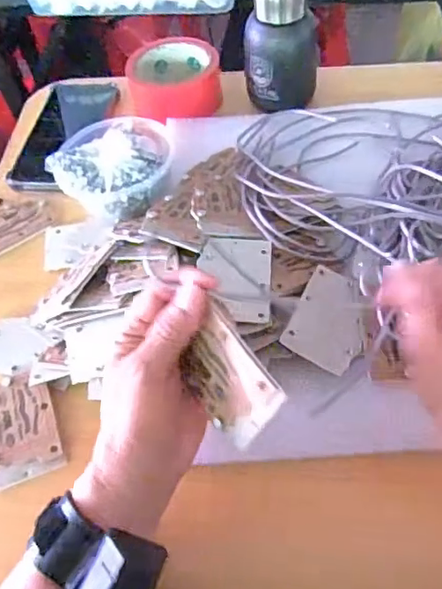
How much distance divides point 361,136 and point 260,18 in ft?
0.481

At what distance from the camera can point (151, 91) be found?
0.601 m

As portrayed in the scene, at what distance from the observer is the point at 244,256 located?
16.93 inches

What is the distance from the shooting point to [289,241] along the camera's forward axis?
1.500ft

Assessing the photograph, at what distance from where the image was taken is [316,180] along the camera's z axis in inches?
20.62

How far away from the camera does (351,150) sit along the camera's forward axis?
0.535m

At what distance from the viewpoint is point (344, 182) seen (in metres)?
0.514

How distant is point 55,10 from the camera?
731 mm

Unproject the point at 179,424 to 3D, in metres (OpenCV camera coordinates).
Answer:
(-0.025, 0.078, 0.332)

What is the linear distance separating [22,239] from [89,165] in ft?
0.318

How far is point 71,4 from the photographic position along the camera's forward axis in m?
0.721

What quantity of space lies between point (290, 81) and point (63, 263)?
291 mm

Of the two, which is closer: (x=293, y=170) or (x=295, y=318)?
(x=295, y=318)

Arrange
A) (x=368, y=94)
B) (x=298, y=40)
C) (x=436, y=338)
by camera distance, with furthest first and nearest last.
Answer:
(x=368, y=94), (x=298, y=40), (x=436, y=338)

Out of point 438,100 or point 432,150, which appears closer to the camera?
point 432,150

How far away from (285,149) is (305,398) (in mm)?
271

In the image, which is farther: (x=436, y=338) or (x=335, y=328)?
(x=335, y=328)

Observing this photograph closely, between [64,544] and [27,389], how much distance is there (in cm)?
16.0

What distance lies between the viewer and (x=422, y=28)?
103.1 cm

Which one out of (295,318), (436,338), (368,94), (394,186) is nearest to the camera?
(436,338)

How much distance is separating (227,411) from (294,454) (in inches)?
2.69

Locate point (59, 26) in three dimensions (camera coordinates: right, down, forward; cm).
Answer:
(-26.8, -44.6, 97.5)

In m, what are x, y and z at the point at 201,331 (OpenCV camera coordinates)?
(-0.011, 0.021, 0.320)
